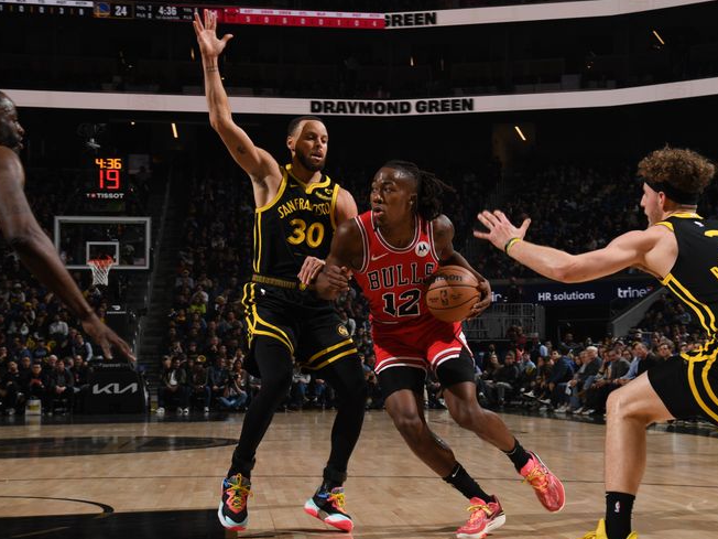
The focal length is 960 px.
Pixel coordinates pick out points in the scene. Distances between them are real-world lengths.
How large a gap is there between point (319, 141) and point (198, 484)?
3.26 meters

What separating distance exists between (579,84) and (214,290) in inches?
630

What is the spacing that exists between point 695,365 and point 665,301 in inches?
774

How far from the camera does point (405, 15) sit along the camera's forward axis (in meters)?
32.9

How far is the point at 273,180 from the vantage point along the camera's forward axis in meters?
5.67

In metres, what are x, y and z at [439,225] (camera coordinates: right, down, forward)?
(0.46, -0.25, 5.45)

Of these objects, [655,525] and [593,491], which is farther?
[593,491]

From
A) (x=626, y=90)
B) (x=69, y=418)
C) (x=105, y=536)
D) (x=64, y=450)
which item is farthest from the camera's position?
(x=626, y=90)

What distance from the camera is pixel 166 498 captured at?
669 centimetres

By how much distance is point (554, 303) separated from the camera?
2692 centimetres

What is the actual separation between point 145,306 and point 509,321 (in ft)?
31.5

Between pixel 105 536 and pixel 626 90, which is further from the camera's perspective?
pixel 626 90

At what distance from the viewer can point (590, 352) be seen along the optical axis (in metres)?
17.9

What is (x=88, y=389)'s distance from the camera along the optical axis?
18.1 metres

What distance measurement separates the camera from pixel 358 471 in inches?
338

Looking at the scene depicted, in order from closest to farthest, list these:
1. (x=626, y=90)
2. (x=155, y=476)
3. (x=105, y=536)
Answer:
(x=105, y=536), (x=155, y=476), (x=626, y=90)

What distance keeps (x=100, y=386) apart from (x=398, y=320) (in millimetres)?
13811

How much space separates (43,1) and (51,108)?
349 centimetres

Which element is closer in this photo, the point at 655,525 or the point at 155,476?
the point at 655,525

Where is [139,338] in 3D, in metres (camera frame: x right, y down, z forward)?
(-5.28, 1.67, 23.19)

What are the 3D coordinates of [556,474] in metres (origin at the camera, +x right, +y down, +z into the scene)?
(1.70, 1.76, 8.21)

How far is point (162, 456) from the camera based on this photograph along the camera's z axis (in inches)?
398

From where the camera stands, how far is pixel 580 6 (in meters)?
31.6
